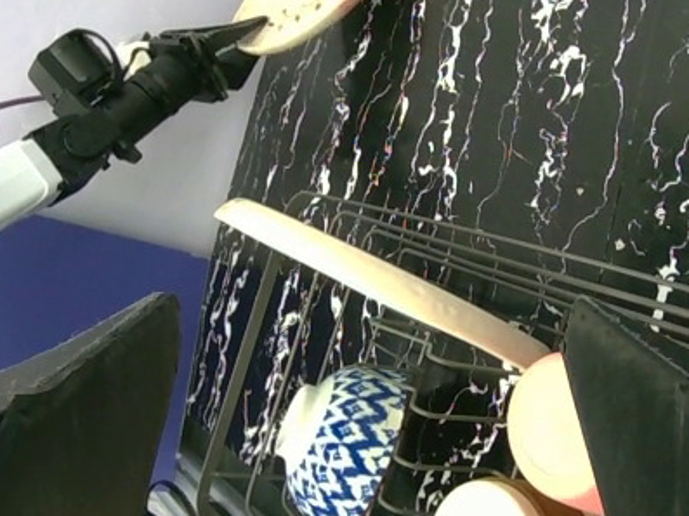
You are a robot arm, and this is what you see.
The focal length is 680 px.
Query: In a straight line, is the bowl near x=341, y=426 within 400 millimeters of where the gripper's fingertips are? (yes/no)
Result: yes
Query: Which direction, right or left, gets the dish rack near x=523, y=282 over to the bowl near x=341, y=426?
Result: left
Query: If the robot picked up the bowl near x=341, y=426 and carried it over to the dish rack near x=523, y=282, would it move up or down in the image?
Result: up
